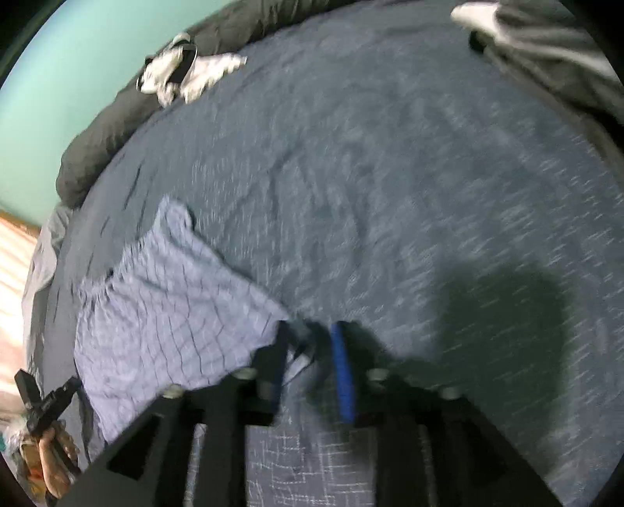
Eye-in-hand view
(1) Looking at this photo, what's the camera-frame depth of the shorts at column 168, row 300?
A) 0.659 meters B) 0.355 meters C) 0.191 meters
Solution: C
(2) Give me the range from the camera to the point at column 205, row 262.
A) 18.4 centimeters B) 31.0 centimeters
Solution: A
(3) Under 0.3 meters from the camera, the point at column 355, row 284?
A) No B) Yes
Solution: B
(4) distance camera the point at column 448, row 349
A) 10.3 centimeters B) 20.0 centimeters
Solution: A
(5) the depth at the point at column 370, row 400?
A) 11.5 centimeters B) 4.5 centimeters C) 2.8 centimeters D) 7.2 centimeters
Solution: D
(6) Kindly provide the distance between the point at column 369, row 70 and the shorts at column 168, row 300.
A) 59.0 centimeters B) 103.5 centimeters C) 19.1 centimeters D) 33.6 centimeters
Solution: D
